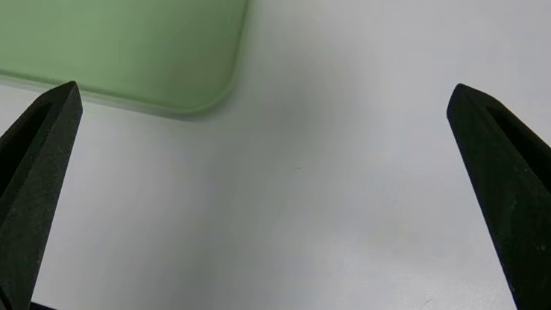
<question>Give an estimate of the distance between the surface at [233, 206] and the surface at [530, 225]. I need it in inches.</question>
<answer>9.0in</answer>
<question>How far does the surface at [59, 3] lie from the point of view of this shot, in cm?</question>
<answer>32.6cm</answer>
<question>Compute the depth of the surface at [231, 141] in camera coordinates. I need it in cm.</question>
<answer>31.1cm</answer>
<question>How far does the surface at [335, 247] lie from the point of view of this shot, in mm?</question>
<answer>301mm</answer>
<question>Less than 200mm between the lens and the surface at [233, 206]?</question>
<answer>no</answer>
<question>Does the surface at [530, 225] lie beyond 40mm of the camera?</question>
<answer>yes</answer>
